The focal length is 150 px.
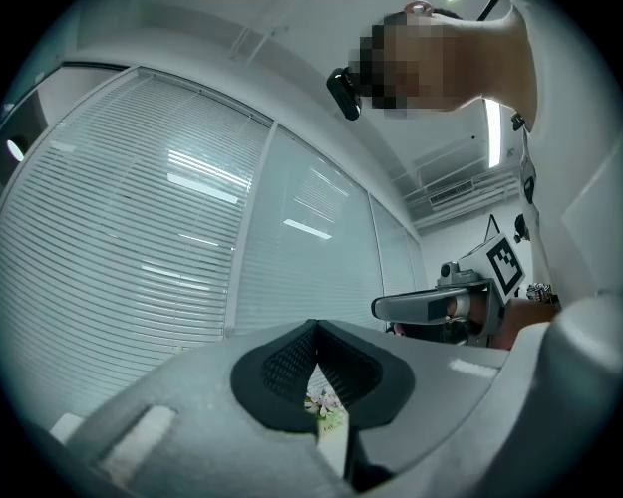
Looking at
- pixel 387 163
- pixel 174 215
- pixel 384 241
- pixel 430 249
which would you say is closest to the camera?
pixel 174 215

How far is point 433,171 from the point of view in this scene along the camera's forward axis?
222.8 cm

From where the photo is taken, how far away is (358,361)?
0.214 feet

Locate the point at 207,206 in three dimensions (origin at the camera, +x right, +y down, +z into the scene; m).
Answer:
(-0.391, -0.161, 0.493)

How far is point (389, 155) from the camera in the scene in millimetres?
2222

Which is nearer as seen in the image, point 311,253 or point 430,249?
point 311,253

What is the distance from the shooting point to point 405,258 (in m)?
1.769

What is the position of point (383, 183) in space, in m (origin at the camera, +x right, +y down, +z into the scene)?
(1.099, -1.005, 2.075)

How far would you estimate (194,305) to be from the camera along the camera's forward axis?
1.262 feet

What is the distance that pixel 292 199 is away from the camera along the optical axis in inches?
30.80

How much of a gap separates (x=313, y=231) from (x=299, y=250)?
0.156 m

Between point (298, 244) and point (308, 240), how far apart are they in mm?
70

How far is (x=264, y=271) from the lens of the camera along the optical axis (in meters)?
0.577

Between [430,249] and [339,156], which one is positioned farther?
[430,249]

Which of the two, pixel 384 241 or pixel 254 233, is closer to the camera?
pixel 254 233

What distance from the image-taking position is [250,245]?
566mm

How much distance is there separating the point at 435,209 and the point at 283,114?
3.021 metres

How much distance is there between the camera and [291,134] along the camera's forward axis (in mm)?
941

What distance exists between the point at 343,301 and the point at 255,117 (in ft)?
4.266

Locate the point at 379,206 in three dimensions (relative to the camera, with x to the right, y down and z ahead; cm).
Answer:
(78.5, -49.3, 162.3)

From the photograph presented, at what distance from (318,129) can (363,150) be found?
1049 mm

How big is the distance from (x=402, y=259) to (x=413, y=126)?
1966 millimetres

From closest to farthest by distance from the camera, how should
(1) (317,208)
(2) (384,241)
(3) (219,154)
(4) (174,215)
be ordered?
1. (4) (174,215)
2. (3) (219,154)
3. (1) (317,208)
4. (2) (384,241)
